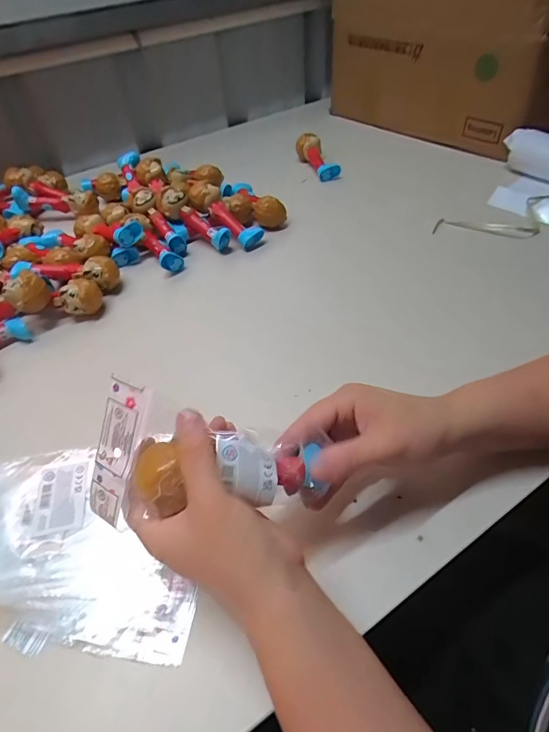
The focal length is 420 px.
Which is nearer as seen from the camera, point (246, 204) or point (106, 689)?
point (106, 689)

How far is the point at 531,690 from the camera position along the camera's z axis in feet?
1.127

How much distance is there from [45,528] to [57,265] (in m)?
0.355

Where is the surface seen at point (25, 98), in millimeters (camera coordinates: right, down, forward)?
(-425, -458, 710)

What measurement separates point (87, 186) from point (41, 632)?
697 mm

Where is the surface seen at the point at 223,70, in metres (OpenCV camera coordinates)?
(-0.110, -0.633, 0.889)

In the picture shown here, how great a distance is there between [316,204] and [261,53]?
0.427m

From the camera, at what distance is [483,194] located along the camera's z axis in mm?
860

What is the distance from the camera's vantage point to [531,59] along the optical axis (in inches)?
25.79

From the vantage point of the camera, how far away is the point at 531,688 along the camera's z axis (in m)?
0.344

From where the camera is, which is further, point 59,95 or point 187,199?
point 59,95

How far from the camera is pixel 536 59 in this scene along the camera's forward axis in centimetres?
65.9

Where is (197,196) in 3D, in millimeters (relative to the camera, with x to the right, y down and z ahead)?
(-111, -244, 597)

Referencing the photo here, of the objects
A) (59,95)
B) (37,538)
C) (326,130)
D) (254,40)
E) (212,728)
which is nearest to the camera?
(212,728)

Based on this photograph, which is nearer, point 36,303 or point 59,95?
point 36,303

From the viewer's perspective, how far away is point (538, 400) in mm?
313

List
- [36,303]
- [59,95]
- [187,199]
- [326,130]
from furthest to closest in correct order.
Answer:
[326,130] > [59,95] > [187,199] > [36,303]

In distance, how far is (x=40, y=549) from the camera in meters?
0.324

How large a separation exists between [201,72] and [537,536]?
1103 millimetres

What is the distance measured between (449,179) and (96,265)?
0.760 metres

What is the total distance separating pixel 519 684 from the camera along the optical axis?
34.8 centimetres

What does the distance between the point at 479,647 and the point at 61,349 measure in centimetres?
55.0

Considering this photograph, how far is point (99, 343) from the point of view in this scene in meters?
0.548
